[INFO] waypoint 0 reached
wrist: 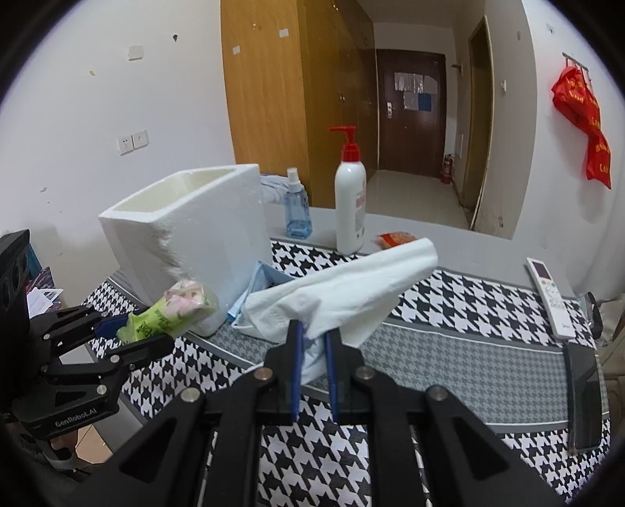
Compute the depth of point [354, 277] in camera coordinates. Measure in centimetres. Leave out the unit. 12.3
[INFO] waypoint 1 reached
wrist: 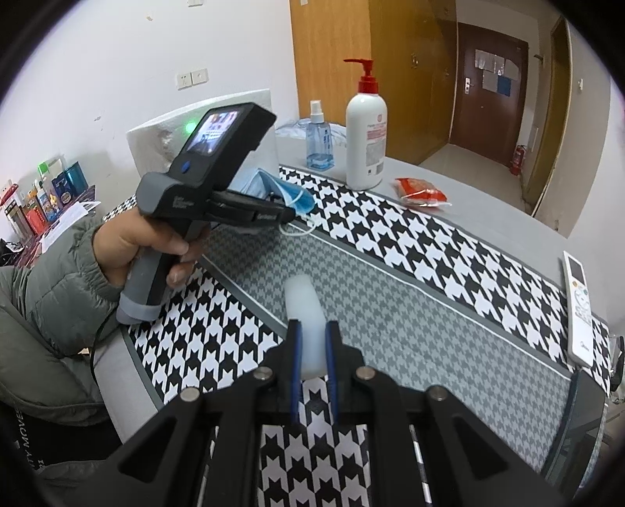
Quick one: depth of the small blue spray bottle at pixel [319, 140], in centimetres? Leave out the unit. 37.1
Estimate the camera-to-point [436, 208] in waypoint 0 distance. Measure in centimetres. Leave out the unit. 227.5
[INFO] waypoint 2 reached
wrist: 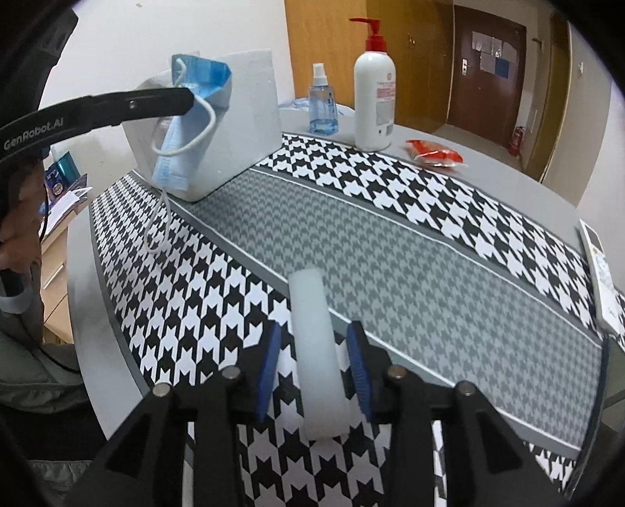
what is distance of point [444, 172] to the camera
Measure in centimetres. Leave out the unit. 25.9
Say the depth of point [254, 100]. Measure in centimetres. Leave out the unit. 23.7
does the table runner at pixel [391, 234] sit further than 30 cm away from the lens no
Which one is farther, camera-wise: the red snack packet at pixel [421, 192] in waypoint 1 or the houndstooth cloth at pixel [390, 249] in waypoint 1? red snack packet
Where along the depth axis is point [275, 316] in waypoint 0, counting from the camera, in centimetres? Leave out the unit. 12.6
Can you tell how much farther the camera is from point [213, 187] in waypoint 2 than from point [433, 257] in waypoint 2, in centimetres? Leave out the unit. 8.9
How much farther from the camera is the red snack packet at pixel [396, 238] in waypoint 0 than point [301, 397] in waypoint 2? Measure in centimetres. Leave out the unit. 25.7
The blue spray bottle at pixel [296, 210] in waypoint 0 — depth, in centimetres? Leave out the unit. 41.5
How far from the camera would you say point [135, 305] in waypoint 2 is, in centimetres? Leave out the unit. 16.4
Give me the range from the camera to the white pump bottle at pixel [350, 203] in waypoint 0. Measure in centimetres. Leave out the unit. 33.2
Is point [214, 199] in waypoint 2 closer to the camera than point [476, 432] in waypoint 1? no
